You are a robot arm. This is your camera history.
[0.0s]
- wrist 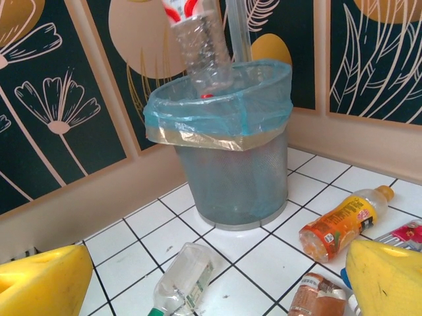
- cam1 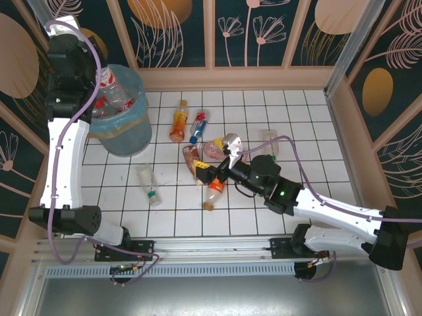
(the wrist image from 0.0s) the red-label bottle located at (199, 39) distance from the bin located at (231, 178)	224 mm
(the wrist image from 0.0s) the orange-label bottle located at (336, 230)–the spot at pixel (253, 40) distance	598 mm
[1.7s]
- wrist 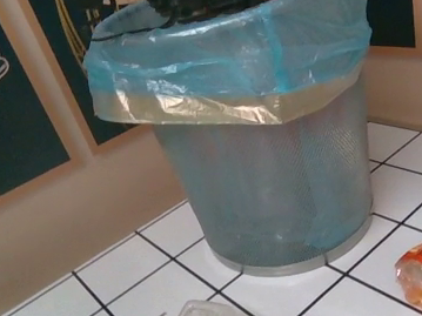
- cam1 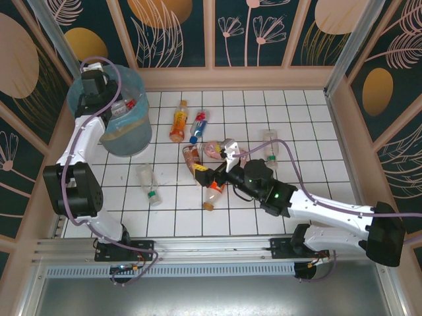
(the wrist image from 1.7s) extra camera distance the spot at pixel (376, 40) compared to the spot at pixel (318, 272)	243 mm
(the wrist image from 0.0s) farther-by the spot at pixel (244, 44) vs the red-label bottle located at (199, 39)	397 mm
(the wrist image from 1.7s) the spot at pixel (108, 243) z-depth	739 mm
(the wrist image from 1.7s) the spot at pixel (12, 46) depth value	617 mm
